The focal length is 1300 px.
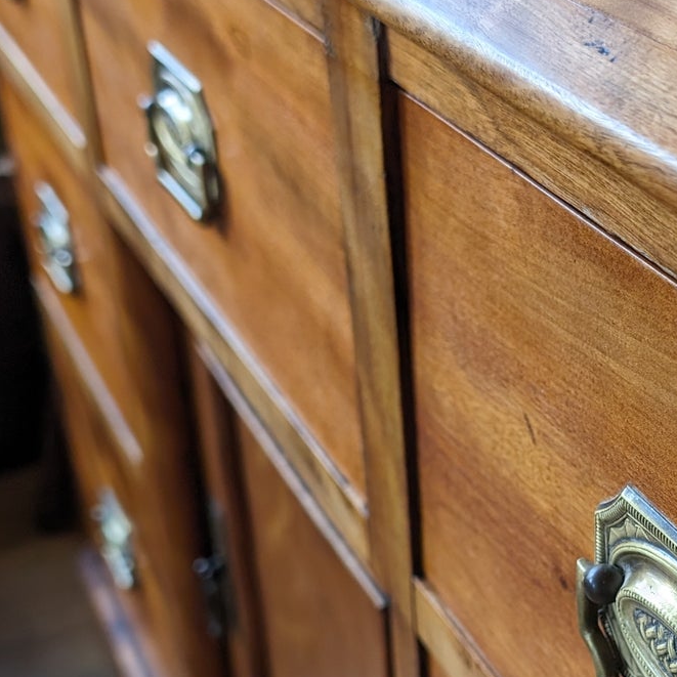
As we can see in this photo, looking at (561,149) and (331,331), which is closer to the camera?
(561,149)

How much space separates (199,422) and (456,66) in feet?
1.86

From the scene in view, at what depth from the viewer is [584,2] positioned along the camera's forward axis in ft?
0.96

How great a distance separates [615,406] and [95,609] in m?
1.23

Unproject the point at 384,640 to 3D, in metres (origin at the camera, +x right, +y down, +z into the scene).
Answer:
(0.02, 0.14, 0.59)

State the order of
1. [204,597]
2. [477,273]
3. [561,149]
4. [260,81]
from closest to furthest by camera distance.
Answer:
[561,149], [477,273], [260,81], [204,597]

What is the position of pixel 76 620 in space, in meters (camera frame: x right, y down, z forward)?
(-0.29, 0.31, 1.49)

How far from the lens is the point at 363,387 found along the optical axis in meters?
0.50

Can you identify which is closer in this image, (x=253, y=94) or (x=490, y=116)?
(x=490, y=116)

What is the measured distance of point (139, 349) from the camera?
850 mm

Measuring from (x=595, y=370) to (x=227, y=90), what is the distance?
28 cm

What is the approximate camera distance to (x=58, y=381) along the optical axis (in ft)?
4.40

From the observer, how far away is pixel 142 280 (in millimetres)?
831

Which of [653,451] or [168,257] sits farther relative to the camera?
[168,257]

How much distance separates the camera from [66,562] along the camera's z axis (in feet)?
5.18

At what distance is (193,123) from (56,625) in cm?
101

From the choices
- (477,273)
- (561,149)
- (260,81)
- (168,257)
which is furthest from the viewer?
(168,257)

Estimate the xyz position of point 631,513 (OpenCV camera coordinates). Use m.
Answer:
(0.07, 0.04, 0.32)

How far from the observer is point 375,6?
35cm

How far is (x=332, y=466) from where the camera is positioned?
562 mm

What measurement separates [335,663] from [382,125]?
0.38 m

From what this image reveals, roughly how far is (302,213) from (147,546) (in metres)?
0.58

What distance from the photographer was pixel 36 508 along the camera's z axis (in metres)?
1.63
